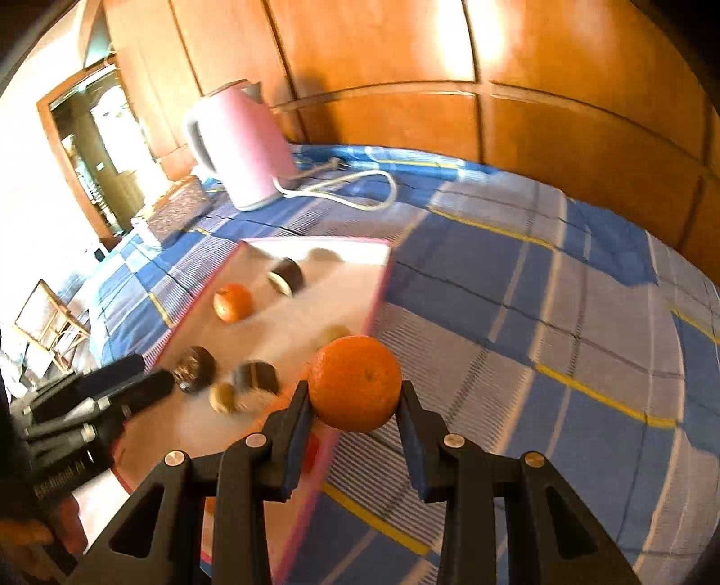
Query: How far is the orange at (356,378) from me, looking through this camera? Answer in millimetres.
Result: It's about 102 mm away.
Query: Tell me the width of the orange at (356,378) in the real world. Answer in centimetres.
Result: I'd say 3.7 cm.
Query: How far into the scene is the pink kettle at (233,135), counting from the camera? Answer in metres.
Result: Estimated at 0.355 m.
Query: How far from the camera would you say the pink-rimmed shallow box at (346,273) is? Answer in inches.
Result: The pink-rimmed shallow box at (346,273) sits about 10.9 in away.
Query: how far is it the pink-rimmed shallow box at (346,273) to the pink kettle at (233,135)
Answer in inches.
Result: Roughly 12.9 in in a straight line.
